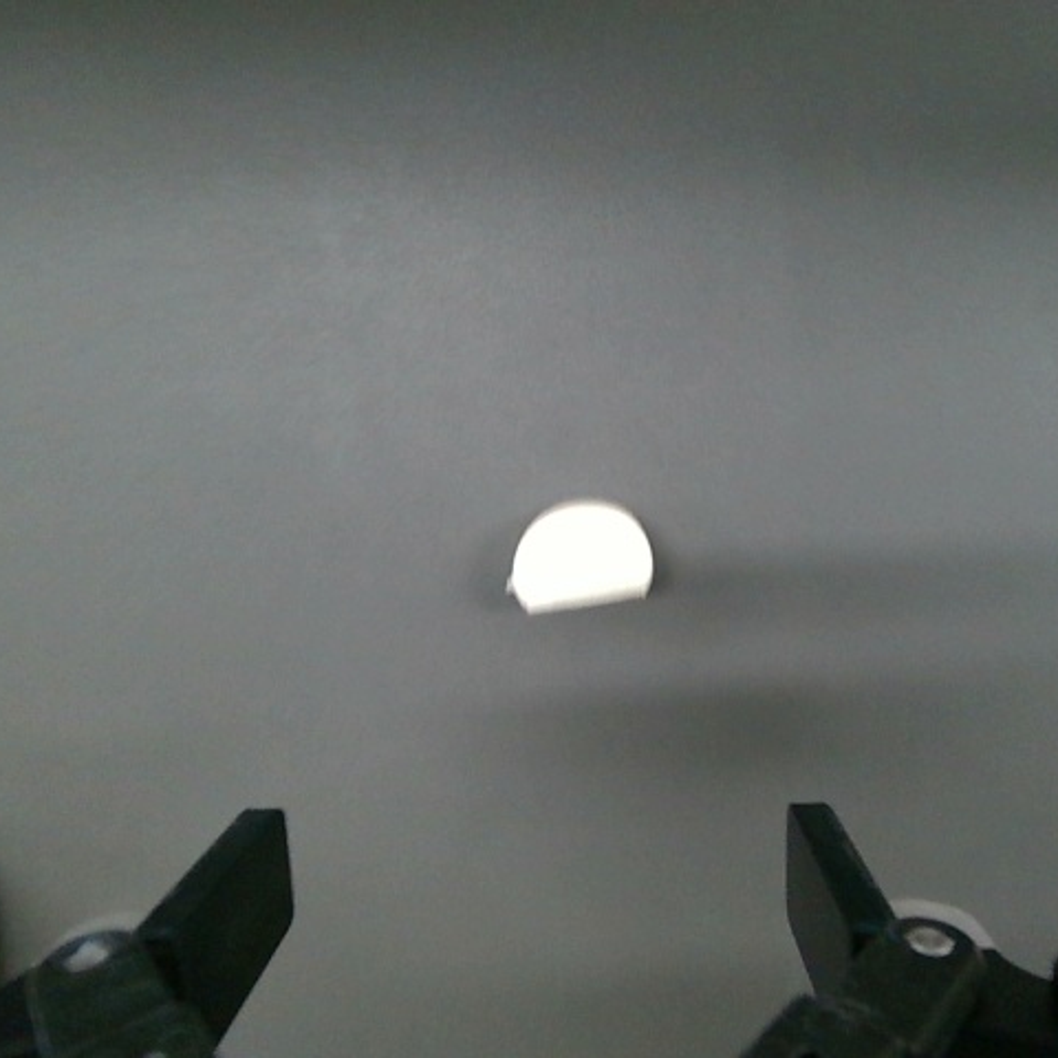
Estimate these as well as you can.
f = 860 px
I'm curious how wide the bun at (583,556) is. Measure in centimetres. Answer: 6.4 centimetres
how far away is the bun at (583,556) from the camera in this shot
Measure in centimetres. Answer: 38.2 centimetres
